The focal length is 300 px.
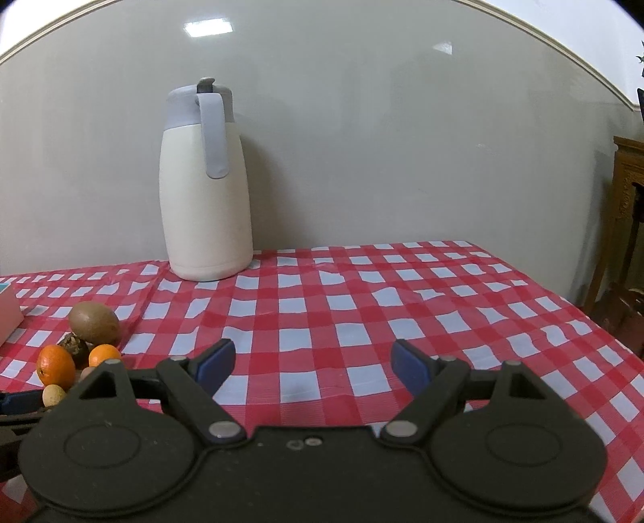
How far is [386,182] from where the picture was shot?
506 millimetres

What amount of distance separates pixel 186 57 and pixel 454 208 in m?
0.571

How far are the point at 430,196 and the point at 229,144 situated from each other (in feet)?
1.239

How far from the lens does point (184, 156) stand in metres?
0.325

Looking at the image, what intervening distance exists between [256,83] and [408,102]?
0.874ft

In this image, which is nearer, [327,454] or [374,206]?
[327,454]

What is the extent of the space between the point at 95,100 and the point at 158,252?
0.326m

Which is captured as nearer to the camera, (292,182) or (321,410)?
(321,410)

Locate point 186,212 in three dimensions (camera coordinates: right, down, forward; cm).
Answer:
(-16.4, -7.6, 35.3)

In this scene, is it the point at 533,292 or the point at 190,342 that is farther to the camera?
the point at 533,292

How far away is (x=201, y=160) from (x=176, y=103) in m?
0.088

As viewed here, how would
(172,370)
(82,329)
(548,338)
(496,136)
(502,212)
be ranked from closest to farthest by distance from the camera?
(172,370) → (82,329) → (548,338) → (496,136) → (502,212)

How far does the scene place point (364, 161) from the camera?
48.8cm

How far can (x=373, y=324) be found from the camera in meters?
0.299

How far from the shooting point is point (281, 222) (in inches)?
20.08

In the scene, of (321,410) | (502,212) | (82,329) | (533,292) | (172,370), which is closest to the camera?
(172,370)

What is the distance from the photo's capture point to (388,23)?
0.388 metres

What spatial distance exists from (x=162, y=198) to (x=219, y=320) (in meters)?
0.196

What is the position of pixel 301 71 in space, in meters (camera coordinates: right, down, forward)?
(-0.022, -0.330, 0.414)

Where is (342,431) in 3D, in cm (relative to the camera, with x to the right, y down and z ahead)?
(0.6, 3.4, 5.7)

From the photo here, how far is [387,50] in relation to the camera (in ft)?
1.349

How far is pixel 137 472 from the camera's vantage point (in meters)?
0.038

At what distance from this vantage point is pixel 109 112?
0.383 m
